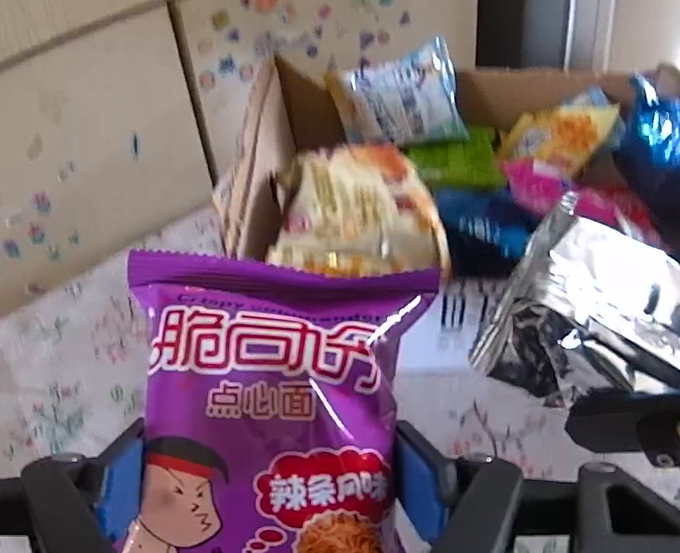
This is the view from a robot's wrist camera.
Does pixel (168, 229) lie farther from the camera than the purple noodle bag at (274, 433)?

yes

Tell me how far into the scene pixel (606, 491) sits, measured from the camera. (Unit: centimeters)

around 9 cm

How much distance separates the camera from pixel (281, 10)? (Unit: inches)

around 13 in

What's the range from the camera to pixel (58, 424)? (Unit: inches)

around 10 in

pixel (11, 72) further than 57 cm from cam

no

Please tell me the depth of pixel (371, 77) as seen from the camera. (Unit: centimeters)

around 35 cm

